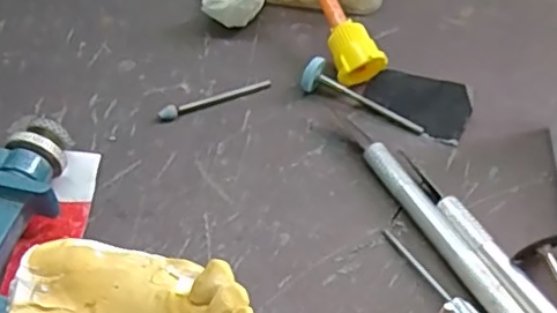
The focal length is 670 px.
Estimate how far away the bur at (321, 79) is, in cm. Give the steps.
Edges: (298, 82), (424, 128)
Actual span: about 4.7 cm
Span in pixels = sqrt((424 - 298)^2 + (128 - 82)^2) = 134 px
Depth = focal length * actual span / span in pixels = 670 * 4.7 / 134 = 23.5 cm
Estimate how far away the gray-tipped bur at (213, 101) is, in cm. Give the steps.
Edges: (156, 118), (269, 81)
Actual span: about 4.3 cm
Span in pixels = sqrt((269 - 156)^2 + (118 - 81)^2) = 119 px
Depth = focal length * actual span / span in pixels = 670 * 4.3 / 119 = 24.2 cm
